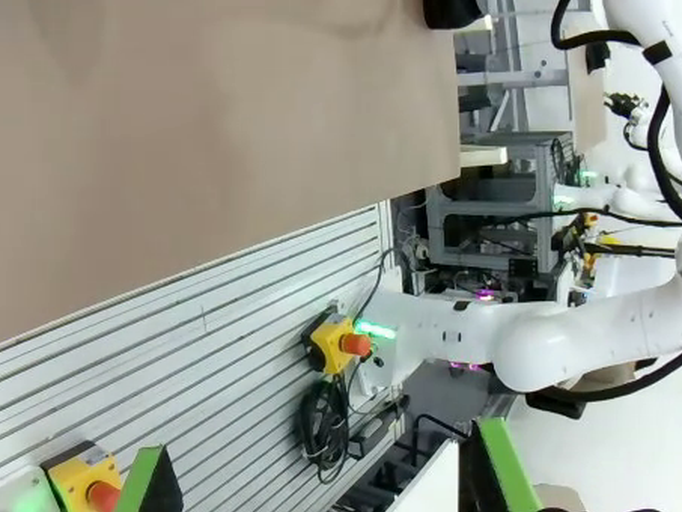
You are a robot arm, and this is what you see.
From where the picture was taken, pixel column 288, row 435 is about 35.8 inches away.
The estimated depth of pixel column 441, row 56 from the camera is 39.3 inches.
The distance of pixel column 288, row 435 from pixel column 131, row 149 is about 24.1 inches.
